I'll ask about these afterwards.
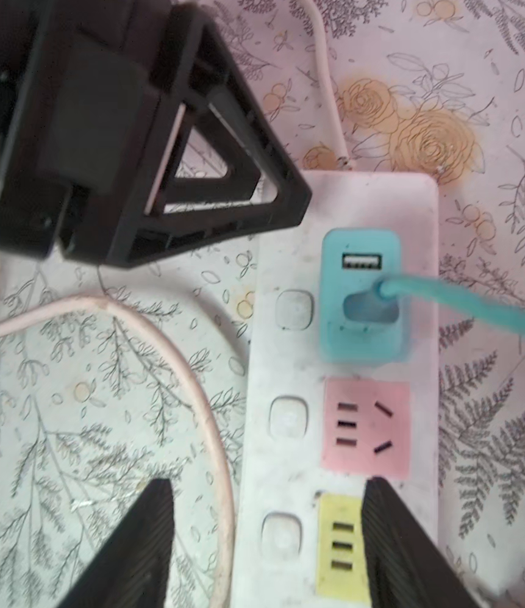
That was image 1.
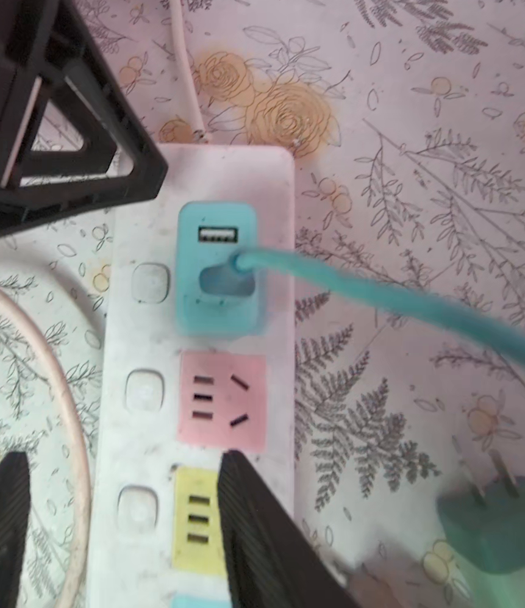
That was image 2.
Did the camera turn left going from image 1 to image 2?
no
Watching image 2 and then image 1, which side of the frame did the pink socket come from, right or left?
left
